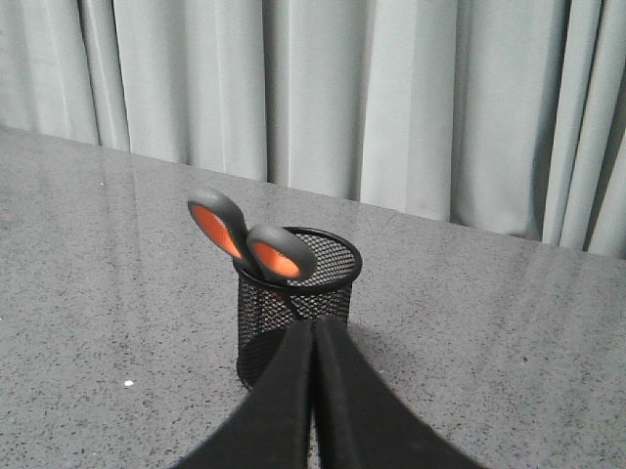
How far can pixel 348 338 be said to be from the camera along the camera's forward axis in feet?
0.33

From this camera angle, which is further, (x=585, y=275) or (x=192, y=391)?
(x=585, y=275)

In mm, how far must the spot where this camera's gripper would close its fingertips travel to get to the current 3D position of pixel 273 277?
156

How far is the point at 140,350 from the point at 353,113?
45.1 cm

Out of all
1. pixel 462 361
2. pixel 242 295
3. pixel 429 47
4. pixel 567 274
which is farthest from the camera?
pixel 429 47

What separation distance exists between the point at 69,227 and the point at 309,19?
1.306 ft

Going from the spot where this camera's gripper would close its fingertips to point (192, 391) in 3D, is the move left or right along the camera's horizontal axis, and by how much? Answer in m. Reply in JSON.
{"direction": "left", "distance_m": 0.088}

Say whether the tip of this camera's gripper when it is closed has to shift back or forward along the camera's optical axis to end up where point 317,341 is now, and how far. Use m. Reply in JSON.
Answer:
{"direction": "back", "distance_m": 0.018}

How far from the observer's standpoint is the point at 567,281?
1.703 ft

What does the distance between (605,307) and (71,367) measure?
48.2 cm

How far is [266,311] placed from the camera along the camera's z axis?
290 millimetres

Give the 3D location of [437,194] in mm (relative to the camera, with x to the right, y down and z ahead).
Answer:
(167, -41, 663)

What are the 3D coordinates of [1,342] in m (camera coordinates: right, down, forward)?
(-0.244, 0.091, 0.373)

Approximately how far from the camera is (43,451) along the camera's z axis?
0.29 meters

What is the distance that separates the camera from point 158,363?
1.187 ft

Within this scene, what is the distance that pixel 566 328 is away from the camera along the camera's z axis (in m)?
0.44

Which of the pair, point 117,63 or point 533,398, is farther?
point 117,63

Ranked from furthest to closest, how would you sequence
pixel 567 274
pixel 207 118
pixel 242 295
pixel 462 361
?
pixel 207 118, pixel 567 274, pixel 462 361, pixel 242 295

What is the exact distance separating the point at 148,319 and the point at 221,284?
0.08 m

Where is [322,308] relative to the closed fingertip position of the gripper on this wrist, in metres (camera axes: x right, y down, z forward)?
(0.003, 0.020, 0.177)

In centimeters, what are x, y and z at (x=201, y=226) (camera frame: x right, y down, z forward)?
(-6.5, 0.1, 27.1)

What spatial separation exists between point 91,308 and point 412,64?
454mm

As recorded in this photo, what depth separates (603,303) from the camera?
483 millimetres

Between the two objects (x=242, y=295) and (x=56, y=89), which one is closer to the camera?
(x=242, y=295)

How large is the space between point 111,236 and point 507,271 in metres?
0.45

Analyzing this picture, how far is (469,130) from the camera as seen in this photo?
0.65 m

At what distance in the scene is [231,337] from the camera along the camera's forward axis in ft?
1.30
